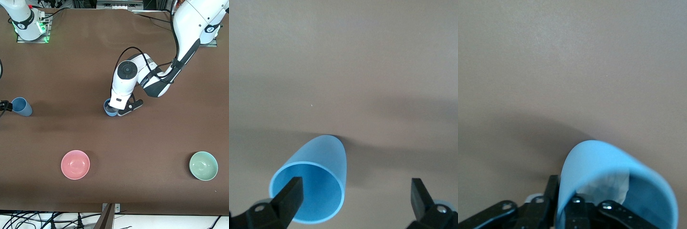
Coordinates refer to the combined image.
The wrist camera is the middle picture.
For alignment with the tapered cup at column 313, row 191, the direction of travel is left.
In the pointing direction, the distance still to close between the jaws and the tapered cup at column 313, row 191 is 7 centimeters.
